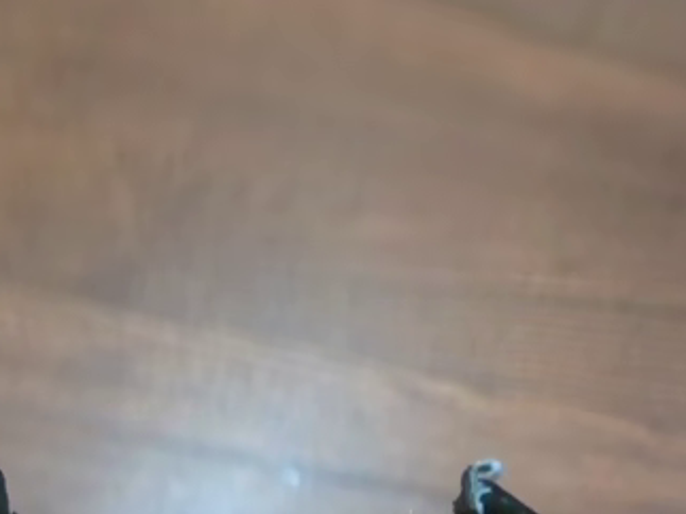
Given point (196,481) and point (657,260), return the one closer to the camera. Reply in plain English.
It looks like point (196,481) is nearer.
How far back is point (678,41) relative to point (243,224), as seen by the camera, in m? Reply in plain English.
Around 0.22 meters deeper.
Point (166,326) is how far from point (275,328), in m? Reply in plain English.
Approximately 0.07 meters.
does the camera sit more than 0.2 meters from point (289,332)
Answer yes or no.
Yes.
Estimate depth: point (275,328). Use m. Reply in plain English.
Its depth is about 0.46 meters.
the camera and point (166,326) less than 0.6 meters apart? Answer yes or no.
Yes.
